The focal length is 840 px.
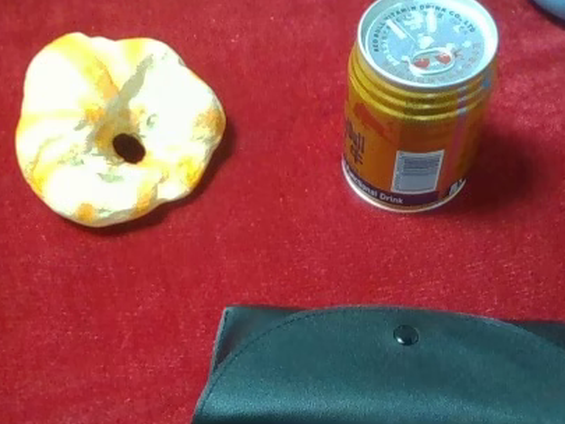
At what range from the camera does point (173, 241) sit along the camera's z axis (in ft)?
1.360

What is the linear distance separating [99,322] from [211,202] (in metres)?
0.084

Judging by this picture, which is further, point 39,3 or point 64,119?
point 39,3

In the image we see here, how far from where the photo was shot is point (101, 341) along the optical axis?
0.384m

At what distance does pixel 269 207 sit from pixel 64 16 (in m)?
0.183

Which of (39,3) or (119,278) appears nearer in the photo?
(119,278)

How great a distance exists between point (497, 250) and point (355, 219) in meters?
0.069

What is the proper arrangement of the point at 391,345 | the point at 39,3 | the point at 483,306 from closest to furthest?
the point at 391,345, the point at 483,306, the point at 39,3

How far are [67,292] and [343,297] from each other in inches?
5.17

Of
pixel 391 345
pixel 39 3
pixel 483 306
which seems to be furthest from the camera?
pixel 39 3

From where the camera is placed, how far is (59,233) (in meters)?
0.417

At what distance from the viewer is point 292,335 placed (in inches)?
13.78

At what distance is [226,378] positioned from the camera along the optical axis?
0.337 meters

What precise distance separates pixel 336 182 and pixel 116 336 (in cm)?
13.6

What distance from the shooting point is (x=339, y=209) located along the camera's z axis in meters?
0.425

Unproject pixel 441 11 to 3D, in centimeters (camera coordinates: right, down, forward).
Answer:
(6.9, -8.7, 37.9)

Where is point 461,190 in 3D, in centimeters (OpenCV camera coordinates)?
(8.9, -1.1, 43.0)

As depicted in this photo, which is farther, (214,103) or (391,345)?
(214,103)

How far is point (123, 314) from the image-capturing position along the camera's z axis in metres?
0.392

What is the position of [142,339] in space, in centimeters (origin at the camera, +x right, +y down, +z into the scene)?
(-6.4, 5.9, 38.5)

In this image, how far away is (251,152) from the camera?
44.4 centimetres

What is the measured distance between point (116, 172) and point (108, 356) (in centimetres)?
9.2

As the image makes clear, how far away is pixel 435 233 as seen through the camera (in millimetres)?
417
